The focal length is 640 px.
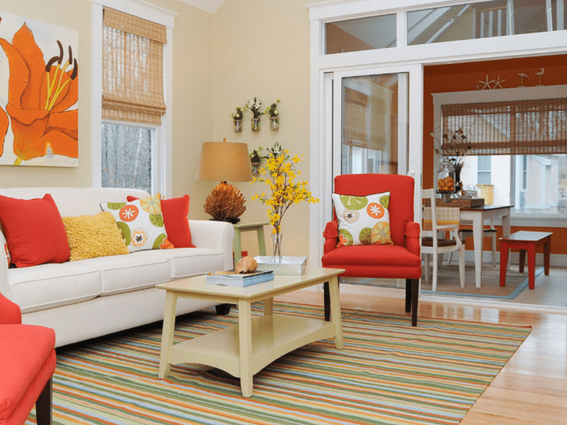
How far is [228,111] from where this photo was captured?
20.1 ft

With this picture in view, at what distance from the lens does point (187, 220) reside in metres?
4.56

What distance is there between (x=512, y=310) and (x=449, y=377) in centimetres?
207

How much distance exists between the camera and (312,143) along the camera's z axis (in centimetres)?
565

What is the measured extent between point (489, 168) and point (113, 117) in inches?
228

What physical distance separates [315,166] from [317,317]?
66.3 inches

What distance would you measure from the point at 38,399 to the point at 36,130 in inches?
112

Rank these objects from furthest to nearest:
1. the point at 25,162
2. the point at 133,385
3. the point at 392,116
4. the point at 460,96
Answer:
the point at 460,96
the point at 392,116
the point at 25,162
the point at 133,385

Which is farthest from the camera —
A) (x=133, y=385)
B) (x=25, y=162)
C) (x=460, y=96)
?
(x=460, y=96)

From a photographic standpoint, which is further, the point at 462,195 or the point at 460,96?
the point at 460,96

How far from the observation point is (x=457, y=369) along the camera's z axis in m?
3.21

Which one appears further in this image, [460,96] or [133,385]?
[460,96]

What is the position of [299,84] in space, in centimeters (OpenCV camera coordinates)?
(15, -115, 572)

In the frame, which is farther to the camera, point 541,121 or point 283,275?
point 541,121

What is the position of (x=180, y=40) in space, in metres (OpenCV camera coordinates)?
(-0.93, -1.54, 5.74)

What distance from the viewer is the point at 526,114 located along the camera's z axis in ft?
28.1

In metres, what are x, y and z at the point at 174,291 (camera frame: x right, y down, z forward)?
(-0.51, 0.37, 2.99)

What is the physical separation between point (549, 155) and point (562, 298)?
3778 mm

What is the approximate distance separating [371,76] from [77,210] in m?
2.72

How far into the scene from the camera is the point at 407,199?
4772mm

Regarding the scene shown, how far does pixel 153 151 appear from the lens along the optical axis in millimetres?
5588

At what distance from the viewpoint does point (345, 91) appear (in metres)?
5.58

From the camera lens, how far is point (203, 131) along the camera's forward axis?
6071 mm
